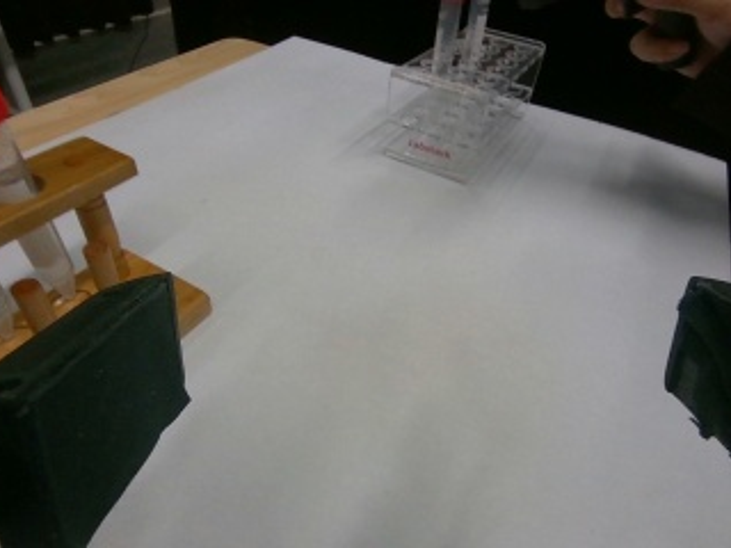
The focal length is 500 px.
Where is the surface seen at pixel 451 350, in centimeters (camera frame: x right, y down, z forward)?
(4.7, 4.2, 27.2)

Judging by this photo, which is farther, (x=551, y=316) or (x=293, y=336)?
(x=551, y=316)

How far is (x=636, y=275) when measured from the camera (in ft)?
1.083

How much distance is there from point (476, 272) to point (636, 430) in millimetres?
128

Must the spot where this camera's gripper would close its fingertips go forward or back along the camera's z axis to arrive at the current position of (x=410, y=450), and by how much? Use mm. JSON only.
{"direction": "forward", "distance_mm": 113}

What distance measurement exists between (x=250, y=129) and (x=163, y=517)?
0.328 m

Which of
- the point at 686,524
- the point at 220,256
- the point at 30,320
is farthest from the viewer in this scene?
the point at 220,256

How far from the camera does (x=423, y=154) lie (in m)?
0.413

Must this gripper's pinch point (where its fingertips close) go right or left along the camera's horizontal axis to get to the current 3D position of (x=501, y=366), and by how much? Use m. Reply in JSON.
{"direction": "right", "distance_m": 0.061}

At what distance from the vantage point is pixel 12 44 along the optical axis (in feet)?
6.345

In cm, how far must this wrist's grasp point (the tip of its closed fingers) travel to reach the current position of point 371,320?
17.1

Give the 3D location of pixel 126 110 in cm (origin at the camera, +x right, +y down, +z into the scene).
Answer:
(-23.1, -15.8, 48.4)

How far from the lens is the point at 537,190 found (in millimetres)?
401

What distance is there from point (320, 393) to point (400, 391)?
40mm

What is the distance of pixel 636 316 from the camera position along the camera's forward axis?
302mm

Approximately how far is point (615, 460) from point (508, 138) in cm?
32.2

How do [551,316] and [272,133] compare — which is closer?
[551,316]

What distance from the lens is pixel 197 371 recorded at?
0.249m

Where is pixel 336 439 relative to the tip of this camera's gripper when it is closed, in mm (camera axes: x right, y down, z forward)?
(-25, 68, 115)

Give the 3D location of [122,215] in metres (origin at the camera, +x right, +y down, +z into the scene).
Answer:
(-0.162, -0.039, 0.334)

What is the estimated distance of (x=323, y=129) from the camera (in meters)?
0.447

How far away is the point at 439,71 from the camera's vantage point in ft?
1.291

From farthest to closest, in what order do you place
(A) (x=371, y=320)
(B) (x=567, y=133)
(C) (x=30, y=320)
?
(B) (x=567, y=133), (A) (x=371, y=320), (C) (x=30, y=320)

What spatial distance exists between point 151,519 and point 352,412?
94mm

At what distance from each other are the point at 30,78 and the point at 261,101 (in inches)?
72.39

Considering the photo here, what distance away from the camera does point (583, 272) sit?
329 mm

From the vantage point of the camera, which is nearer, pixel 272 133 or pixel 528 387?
pixel 528 387
